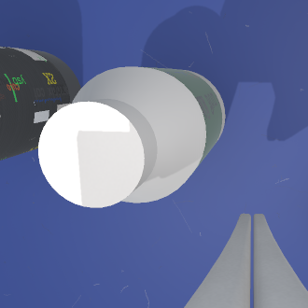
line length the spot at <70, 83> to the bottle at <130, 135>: 4.9 in
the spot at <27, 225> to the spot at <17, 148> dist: 3.2 in
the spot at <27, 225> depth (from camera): 10.5 in
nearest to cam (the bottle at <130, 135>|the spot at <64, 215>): The bottle at <130, 135>
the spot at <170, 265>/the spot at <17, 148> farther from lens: The spot at <170, 265>
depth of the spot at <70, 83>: 9.0 in
